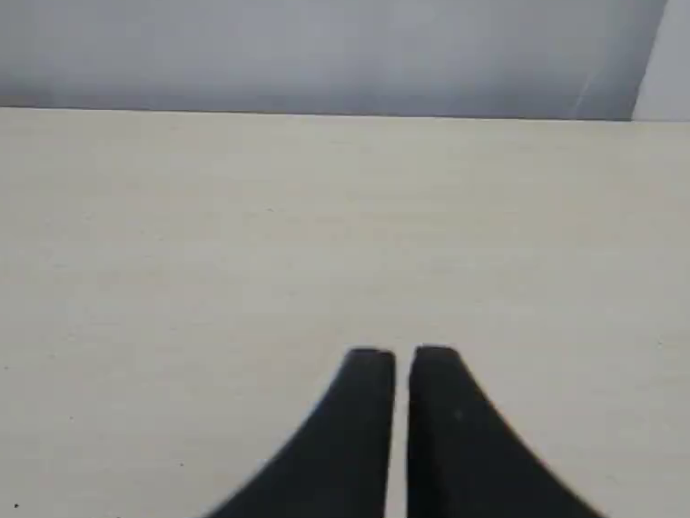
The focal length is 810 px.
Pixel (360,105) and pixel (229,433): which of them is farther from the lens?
Pixel (360,105).
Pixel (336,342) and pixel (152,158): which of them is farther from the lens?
Pixel (152,158).
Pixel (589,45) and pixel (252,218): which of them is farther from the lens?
Pixel (589,45).
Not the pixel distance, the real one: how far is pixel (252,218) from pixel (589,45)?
About 34.9 cm.
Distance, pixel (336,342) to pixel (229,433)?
About 8.1 cm.
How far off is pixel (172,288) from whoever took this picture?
About 46.8 cm.
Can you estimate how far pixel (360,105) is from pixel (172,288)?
About 31.6 cm.
